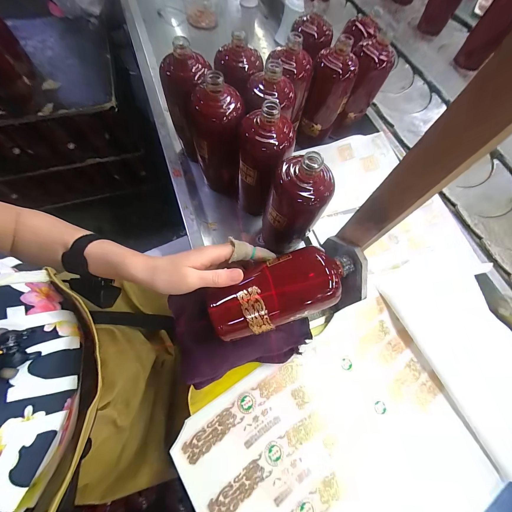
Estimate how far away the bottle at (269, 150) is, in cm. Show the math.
Endpoints: (264, 101), (262, 214)
Physical span ≈ 17.9 cm
Span in pixels = √((264 - 262)² + (214 - 101)²) = 113 px
Focal length ≈ 230 px
Distance = focal length × physical span / span in pixels = 230 × 17.9 / 113 = 36.4 cm
